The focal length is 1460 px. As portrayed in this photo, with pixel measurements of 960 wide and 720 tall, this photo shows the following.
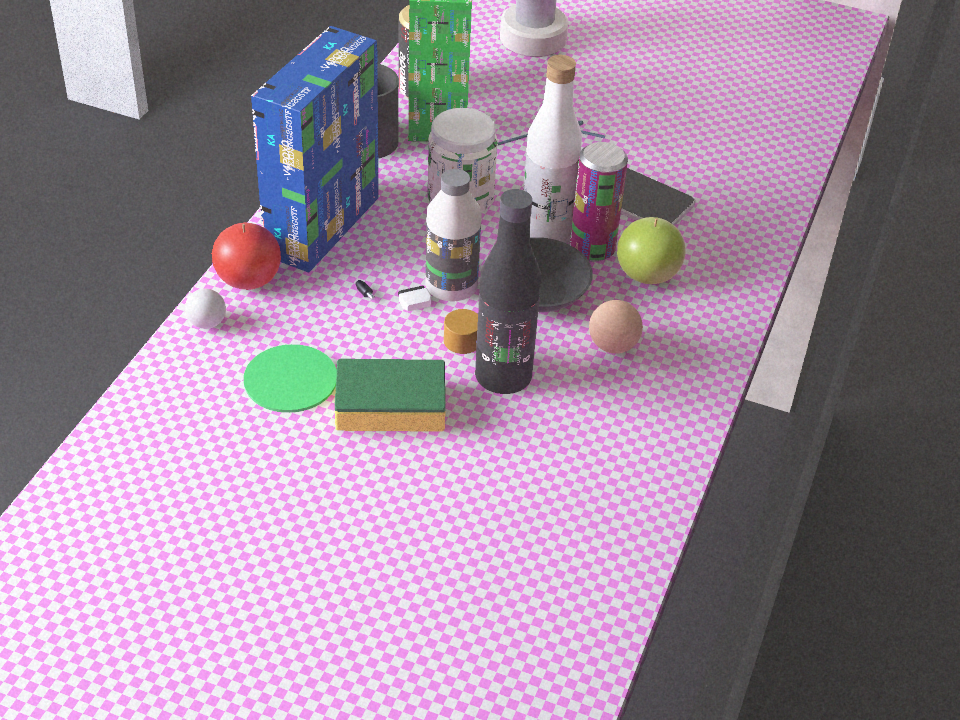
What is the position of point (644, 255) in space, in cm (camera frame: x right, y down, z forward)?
(18.0, -11.4, 159.7)

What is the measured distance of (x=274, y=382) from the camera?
1503 mm

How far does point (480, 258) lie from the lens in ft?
5.460

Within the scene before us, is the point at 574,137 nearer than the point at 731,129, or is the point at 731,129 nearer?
the point at 574,137

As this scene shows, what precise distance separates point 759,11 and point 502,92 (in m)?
0.432

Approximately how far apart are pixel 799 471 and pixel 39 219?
219.3 cm

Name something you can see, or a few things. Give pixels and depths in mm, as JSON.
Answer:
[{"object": "coaster", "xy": [290, 378], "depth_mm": 1508}, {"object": "can", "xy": [598, 200], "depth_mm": 1602}]

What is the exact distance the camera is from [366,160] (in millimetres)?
1667

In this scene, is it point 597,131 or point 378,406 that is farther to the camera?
point 597,131

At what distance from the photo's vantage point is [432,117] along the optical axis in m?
1.795

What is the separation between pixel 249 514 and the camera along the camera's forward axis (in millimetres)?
1382

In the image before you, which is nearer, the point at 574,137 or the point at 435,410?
the point at 435,410

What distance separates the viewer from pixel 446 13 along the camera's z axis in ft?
5.559

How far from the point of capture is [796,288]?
8.076 ft

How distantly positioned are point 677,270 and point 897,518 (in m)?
1.057

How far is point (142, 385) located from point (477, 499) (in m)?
0.371

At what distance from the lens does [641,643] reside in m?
1.295

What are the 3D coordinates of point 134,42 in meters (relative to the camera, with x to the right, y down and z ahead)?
(-0.732, -0.673, 3.097)
